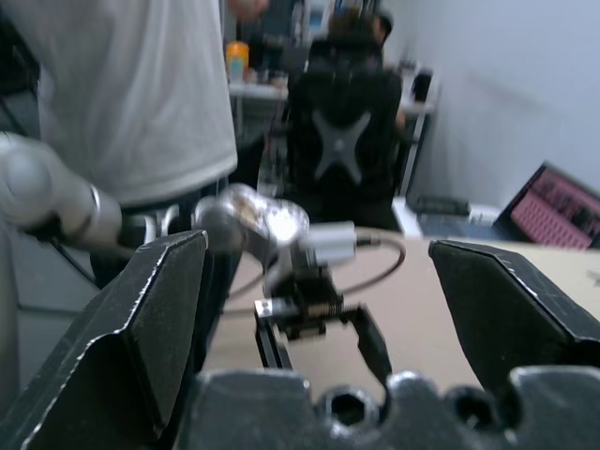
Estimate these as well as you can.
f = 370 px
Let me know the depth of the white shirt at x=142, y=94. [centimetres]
About 56.7cm.
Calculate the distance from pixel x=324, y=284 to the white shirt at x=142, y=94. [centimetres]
About 44.8cm.
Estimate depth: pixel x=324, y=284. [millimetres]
About 301mm.
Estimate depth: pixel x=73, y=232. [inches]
About 13.6in.
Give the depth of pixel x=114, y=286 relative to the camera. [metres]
About 0.066m.
